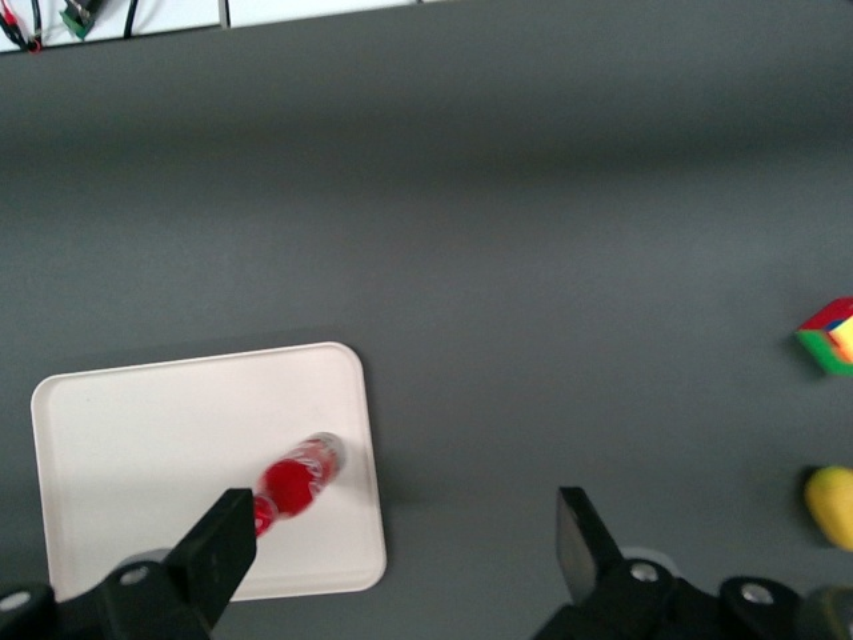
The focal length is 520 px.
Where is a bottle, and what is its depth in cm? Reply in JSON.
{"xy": [299, 480], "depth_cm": 42.1}
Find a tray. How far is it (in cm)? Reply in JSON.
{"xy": [120, 440], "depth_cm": 56.7}
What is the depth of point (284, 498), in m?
0.406
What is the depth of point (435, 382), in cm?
54.8
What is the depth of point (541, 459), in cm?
54.0
